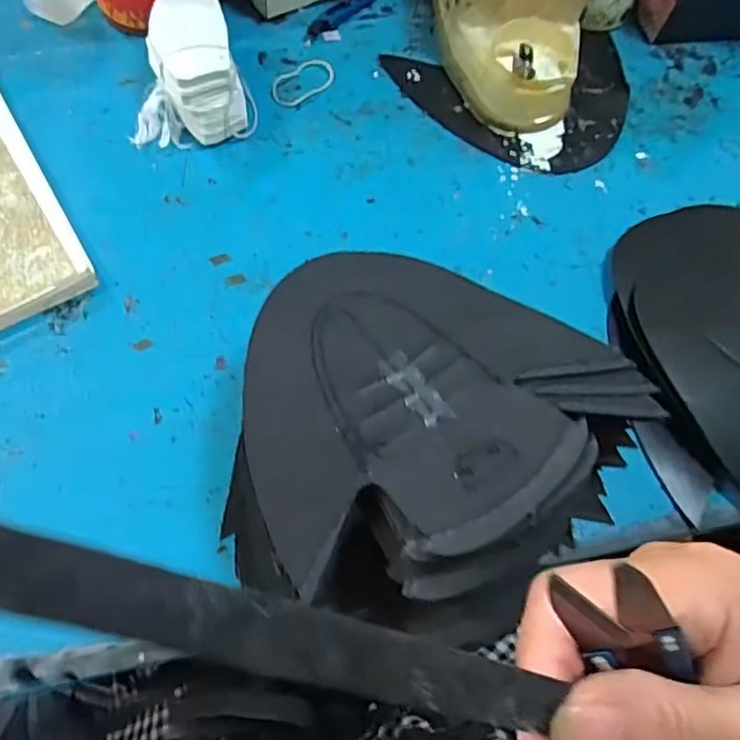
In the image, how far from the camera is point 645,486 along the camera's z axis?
375mm

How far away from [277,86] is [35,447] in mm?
344

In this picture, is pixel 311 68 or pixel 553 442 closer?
pixel 553 442

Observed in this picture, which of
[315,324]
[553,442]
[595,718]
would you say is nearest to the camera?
[595,718]

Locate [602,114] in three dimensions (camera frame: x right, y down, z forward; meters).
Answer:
(0.187, -0.209, 0.508)

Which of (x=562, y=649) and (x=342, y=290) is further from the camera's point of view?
(x=342, y=290)

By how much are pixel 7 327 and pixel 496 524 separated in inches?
12.86

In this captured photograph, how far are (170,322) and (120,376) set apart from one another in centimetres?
4.9

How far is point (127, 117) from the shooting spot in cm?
45.4

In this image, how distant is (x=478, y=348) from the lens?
309 mm

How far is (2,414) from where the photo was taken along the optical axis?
33.9 centimetres

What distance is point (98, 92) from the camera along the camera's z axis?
0.466 meters

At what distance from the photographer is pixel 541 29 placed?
48.8 centimetres

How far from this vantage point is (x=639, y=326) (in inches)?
15.81

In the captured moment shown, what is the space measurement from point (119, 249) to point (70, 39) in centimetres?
24.2

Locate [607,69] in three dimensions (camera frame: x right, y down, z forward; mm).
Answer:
(202, -261, 538)

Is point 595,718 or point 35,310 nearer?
point 595,718

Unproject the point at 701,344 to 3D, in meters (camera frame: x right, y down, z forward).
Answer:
(0.204, -0.016, 0.394)

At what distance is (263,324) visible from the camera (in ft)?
1.009

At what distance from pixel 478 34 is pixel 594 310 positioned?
0.242 meters

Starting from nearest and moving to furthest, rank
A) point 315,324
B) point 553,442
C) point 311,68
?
point 553,442
point 315,324
point 311,68

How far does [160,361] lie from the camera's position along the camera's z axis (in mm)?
369

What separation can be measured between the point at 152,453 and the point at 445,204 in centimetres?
27.9
